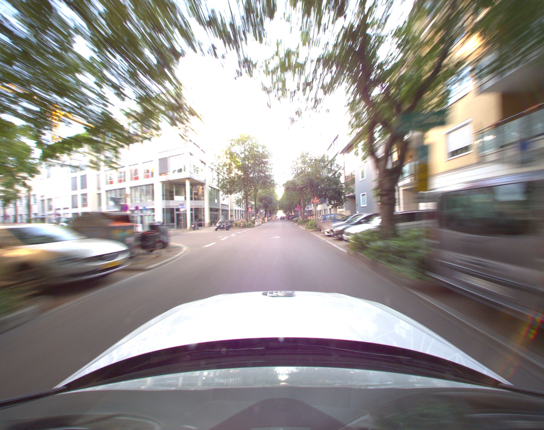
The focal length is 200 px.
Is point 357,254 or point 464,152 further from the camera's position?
point 464,152

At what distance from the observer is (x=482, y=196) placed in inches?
104

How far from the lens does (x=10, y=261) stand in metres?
4.25

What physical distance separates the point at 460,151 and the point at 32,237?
1782 cm

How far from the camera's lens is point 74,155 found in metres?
6.39

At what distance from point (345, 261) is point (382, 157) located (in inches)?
135

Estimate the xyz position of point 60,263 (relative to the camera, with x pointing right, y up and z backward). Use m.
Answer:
(-4.48, -1.02, -4.24)

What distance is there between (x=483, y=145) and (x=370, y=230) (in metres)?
5.79

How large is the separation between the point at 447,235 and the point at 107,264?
6965 mm

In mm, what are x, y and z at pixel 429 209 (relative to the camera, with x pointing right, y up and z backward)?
(2718, 79, -3588)

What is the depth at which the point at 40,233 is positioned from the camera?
525 centimetres

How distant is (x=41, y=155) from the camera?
17.9ft

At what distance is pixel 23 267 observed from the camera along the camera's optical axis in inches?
170

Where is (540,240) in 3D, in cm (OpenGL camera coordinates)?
(273, -27, -210)

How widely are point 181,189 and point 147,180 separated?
444 cm

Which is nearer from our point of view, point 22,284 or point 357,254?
point 22,284

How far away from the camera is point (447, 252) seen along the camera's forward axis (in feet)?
10.6

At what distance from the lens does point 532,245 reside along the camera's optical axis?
2136 millimetres

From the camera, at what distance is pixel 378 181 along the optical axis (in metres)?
6.58

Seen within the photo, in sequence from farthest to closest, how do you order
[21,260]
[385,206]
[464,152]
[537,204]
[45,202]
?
[45,202] → [464,152] → [385,206] → [21,260] → [537,204]

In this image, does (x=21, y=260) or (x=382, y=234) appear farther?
(x=382, y=234)

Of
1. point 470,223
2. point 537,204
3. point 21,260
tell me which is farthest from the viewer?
point 21,260

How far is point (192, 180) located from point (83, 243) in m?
24.2
